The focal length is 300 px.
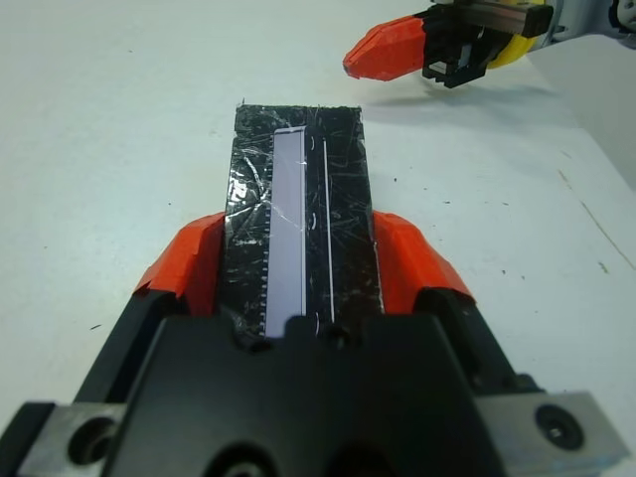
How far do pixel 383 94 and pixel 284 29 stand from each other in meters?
0.127

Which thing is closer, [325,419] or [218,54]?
[325,419]

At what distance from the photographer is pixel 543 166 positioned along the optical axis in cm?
20.2

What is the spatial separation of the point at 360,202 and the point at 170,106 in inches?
5.96

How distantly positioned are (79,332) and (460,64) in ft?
0.854

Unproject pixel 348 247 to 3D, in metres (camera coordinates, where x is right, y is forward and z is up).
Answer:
(0.017, 0.109, 0.001)

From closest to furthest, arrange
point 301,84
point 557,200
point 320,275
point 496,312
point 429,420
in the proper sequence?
point 429,420
point 320,275
point 496,312
point 557,200
point 301,84

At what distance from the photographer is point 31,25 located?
0.241 metres

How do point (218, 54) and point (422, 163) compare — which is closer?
point (422, 163)

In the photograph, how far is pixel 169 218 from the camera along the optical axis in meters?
0.143

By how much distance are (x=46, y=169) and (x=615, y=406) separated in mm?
282

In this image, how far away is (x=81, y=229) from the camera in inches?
5.28

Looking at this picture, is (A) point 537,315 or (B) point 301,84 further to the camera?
(B) point 301,84

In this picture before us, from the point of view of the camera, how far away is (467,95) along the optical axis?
244mm

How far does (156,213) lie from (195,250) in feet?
0.224

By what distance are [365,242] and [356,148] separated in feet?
0.147

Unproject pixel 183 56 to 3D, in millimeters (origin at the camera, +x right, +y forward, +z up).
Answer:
(-91, 232, 152)

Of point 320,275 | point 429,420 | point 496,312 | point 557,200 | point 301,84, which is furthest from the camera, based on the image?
point 301,84

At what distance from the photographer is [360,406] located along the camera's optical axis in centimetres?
4.5

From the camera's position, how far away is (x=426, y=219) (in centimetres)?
16.2

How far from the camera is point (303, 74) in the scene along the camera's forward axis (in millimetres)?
236

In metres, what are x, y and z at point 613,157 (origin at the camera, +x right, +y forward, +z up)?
(0.239, 0.219, 0.071)

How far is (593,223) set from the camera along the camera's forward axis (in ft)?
0.576
